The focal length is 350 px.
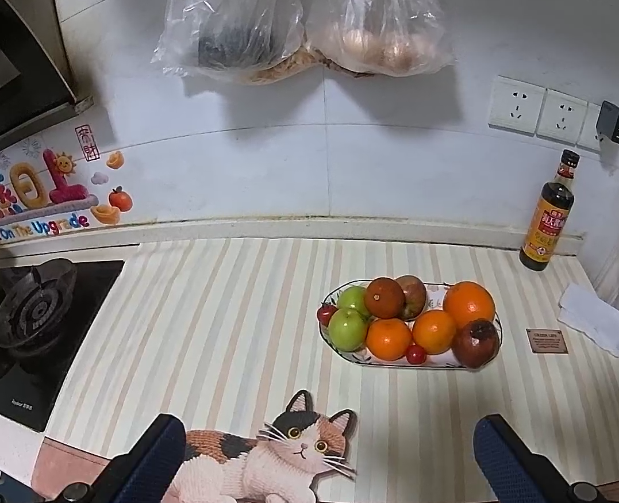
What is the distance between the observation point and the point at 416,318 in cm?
45.9

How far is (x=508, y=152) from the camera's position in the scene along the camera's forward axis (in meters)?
0.53

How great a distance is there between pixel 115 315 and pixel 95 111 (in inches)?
15.49

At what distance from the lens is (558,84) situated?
423mm

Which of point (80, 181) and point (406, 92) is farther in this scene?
point (80, 181)

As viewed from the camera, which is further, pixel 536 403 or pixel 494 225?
pixel 494 225

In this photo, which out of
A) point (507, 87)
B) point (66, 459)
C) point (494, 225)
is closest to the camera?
point (66, 459)

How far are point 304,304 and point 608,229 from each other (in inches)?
26.68

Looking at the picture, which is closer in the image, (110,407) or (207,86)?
(110,407)

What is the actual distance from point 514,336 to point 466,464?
0.767 feet

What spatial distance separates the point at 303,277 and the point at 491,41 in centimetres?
50.6

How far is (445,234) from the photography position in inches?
25.69

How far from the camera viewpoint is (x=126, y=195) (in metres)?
0.68

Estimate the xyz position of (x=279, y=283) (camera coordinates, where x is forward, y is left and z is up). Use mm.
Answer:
(609, 52, -54)

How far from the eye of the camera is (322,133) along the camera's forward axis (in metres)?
0.56

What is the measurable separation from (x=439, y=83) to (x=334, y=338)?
16.28 inches

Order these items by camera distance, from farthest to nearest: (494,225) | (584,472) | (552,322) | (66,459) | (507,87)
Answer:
(494,225) > (552,322) > (507,87) > (66,459) > (584,472)

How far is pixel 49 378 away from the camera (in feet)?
1.57

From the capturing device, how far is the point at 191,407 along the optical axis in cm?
43.8

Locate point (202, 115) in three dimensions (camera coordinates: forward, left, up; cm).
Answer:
(55.6, 18.3, 23.8)

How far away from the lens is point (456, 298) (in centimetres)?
46.8

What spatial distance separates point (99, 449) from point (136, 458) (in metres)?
0.46

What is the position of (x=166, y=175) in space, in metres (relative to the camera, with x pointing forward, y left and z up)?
(0.644, 0.278, 0.157)
